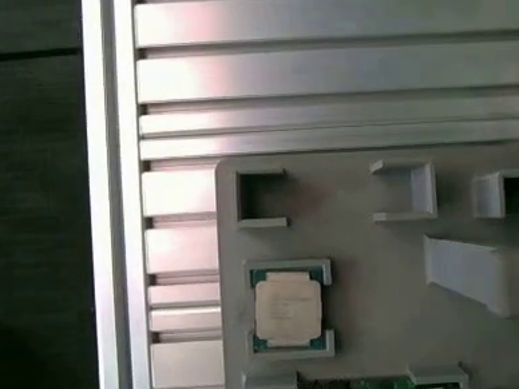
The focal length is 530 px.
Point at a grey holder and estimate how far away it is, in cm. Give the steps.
Position in the image: (515, 282)
Endpoints: (488, 308), (495, 247)
Span in pixels = sqrt((495 - 488)^2 + (308 - 247)^2) = 61 px
True span: about 2.8 cm
Depth = focal length * true span / span in pixels = 530 * 2.8 / 61 = 24.3 cm
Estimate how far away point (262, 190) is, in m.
0.37
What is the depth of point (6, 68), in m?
1.21
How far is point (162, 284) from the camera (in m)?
0.37
